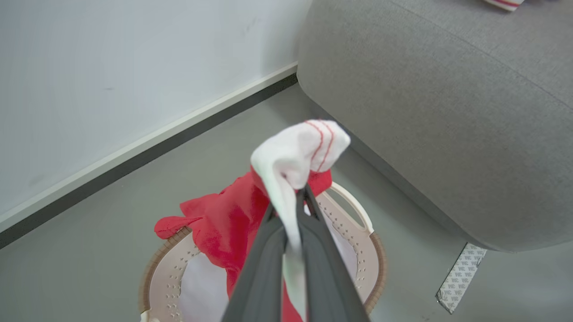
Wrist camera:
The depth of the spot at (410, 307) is sixteen inches.
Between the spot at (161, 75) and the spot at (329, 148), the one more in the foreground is the spot at (329, 148).
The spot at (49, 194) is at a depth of sixteen inches.
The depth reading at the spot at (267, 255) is three inches.
